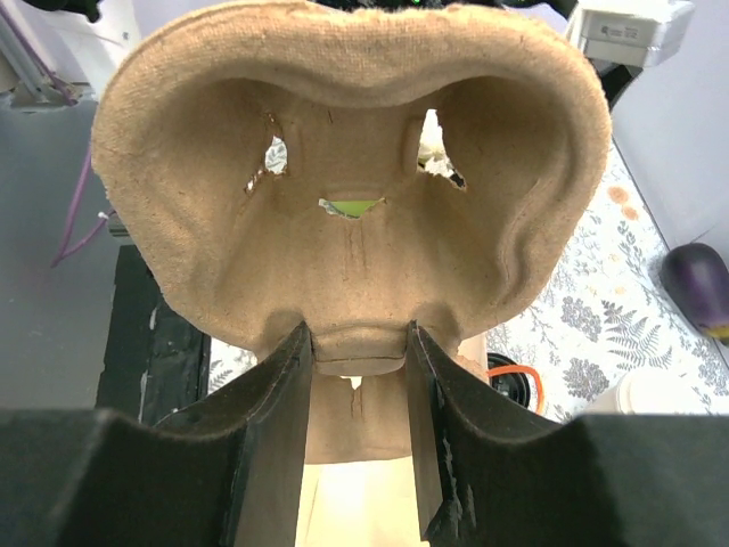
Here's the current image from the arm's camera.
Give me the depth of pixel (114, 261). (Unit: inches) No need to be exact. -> Maybe 25 in.
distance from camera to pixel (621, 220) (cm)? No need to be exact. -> Maybe 74 cm.
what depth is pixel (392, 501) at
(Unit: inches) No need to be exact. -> Roughly 20 in.
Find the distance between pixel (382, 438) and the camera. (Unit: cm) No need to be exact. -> The depth is 18 cm.
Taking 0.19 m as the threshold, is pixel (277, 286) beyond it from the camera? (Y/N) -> N
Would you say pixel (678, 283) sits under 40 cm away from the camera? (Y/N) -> N
